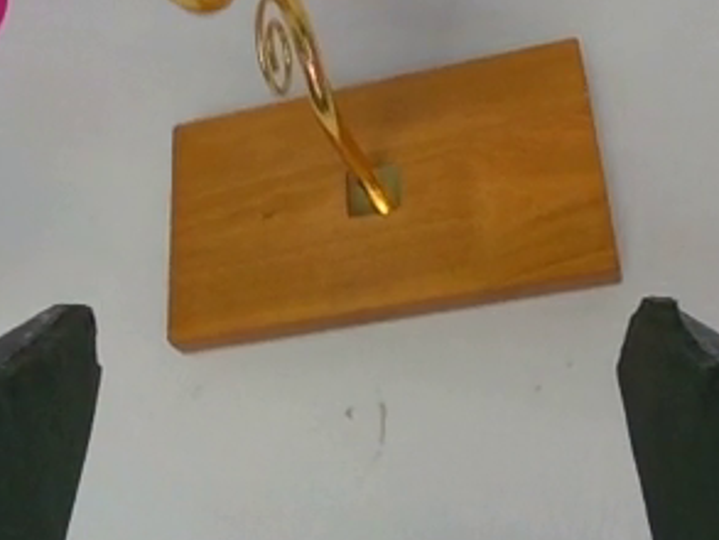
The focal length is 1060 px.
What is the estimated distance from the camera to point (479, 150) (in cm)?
49.4

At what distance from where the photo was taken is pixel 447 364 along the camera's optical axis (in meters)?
0.483

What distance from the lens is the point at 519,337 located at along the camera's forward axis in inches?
18.81

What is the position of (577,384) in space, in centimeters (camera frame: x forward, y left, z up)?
(46.2, -9.4, -4.9)

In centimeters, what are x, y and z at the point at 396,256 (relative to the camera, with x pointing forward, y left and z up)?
(48.7, -1.7, 0.7)

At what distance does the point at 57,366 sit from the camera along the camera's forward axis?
5.18 inches

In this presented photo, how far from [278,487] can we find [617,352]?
0.533ft

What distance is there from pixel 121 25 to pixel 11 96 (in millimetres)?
79

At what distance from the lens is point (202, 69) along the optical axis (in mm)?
591

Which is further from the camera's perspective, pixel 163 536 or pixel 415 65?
pixel 415 65

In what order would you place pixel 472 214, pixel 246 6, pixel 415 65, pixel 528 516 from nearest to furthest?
1. pixel 528 516
2. pixel 472 214
3. pixel 415 65
4. pixel 246 6

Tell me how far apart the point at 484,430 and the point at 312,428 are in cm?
8.0

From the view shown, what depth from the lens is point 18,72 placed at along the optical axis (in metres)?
0.634

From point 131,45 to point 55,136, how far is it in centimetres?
6.9

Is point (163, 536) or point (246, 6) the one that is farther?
point (246, 6)

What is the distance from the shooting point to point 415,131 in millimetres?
508

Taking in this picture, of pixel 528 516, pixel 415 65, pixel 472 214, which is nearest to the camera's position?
pixel 528 516

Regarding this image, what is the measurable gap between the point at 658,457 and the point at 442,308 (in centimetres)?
35.2

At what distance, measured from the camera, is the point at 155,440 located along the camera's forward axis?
20.21 inches

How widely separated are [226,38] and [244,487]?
0.254m

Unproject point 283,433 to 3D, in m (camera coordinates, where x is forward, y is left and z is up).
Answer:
(0.495, 0.035, -0.074)

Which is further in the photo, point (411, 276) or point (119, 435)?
point (119, 435)

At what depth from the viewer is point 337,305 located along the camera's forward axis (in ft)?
1.599
